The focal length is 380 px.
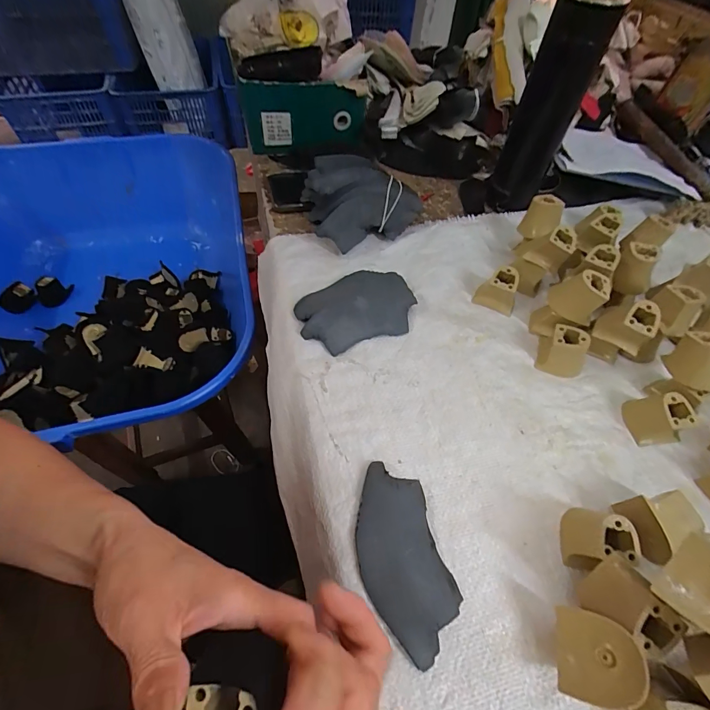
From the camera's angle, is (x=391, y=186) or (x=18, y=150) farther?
(x=18, y=150)

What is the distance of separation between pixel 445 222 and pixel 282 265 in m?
0.224

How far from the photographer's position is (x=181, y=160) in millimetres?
767

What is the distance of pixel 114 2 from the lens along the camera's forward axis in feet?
4.215

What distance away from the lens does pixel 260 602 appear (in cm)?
19.3

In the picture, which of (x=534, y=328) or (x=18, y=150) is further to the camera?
(x=18, y=150)

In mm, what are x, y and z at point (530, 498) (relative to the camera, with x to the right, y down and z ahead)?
(142, 116, 309)

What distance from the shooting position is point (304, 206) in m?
0.504

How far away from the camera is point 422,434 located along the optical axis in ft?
1.098

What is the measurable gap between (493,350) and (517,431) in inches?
3.51

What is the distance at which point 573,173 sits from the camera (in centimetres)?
50.0

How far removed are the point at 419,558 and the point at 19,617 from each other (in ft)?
0.905

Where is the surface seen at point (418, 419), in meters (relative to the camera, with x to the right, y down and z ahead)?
(0.057, 0.058, 0.344)

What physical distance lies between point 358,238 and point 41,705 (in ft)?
1.572

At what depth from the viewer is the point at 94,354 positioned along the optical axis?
50.2cm

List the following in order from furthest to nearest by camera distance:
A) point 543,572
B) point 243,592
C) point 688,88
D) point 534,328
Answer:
point 688,88
point 534,328
point 543,572
point 243,592

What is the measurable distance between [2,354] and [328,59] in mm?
714

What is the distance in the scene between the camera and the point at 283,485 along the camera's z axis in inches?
13.98

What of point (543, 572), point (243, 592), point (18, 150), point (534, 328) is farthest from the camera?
point (18, 150)

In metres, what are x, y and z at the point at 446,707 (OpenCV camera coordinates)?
(0.056, 0.215, 0.233)

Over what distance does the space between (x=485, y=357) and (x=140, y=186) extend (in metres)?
0.773

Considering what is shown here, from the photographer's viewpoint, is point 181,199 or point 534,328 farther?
point 181,199

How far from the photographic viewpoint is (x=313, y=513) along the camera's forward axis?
310mm
